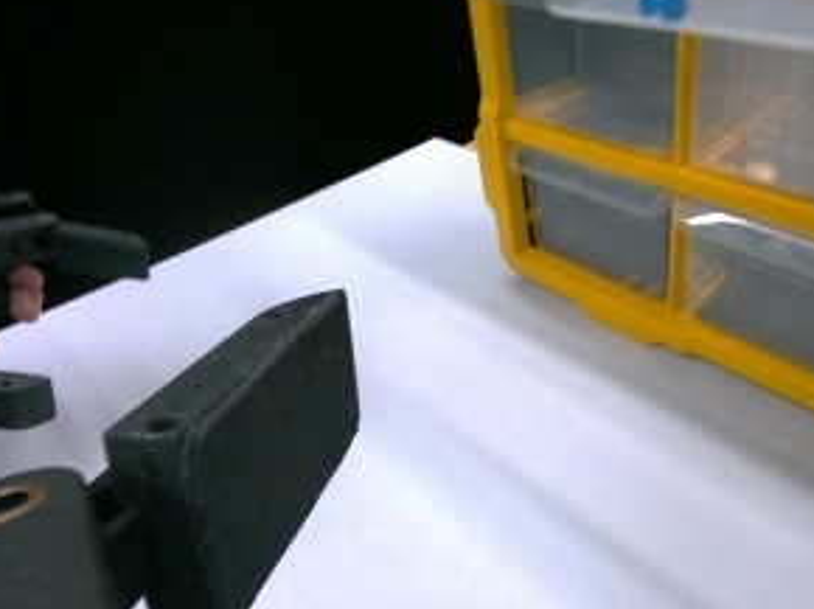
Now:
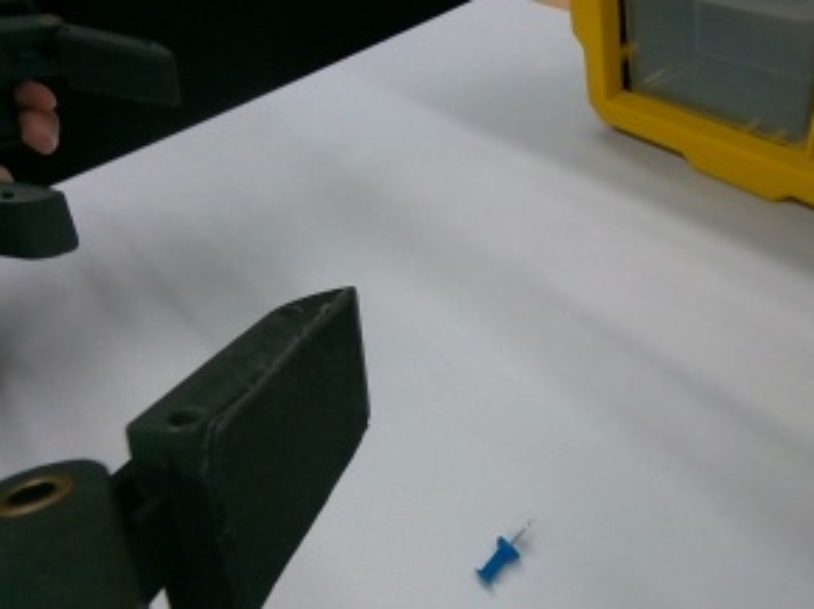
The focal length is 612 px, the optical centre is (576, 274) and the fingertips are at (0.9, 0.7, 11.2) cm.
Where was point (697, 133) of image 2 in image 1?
[587, 287]
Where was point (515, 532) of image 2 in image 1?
out of view
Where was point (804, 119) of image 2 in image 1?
[664, 283]
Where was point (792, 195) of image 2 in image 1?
[661, 341]
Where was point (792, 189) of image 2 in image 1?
[660, 337]
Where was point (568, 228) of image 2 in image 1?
[476, 370]
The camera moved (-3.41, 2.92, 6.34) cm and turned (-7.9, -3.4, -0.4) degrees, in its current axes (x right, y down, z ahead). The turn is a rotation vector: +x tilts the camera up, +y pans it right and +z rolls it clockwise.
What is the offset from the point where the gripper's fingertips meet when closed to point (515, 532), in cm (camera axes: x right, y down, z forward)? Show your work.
Match in image 1: out of view, so can't triangulate
Depth ≈ 19.9 cm
Right of the camera = (x - centre x) · depth / focal length = (515 - 576) · 19.9 / 612 = -2.0 cm
Down from the camera = (y - centre y) · depth / focal length = (532 - 274) · 19.9 / 612 = 8.4 cm
Offset = (right, down, depth) - fingertips = (-2.0, 8.4, 19.9) - (0.9, 0.7, 11.2) = (-2.9, 7.7, 8.7) cm
If I closed now, would that point be between the fingertips? no
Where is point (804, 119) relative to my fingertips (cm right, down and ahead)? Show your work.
Match in image 1: (664, 283)
Lens distortion: small
Corrected for the turn = (664, 283) rotated by (7.9, 3.4, 0.4) degrees = (703, 199)
Shift in x = 703 - 804 = -101 px
Pixels from centre = 703 - 576 = 127 px
Depth = (focal length · move right - pixels from centre · move ahead) / shift = (612 · (-3.41) - 127 · 6.34) / (-101) = (-2086.92 - 805.18) / (-101) = -2892.1 / (-101) = 28.6 cm
Right of the camera = (x - centre x) · depth / focal length = (804 - 576) · 28.6 / 612 = 10.7 cm
Down from the camera = (y - centre y) · depth / focal length = (119 - 274) · 28.6 / 612 = -7.2 cm
Offset = (right, down, depth) - fingertips = (10.7, -7.2, 28.6) - (0.9, 0.7, 11.2) = (9.8, -7.9, 17.4) cm
If I closed now, would that point be between the fingertips? no
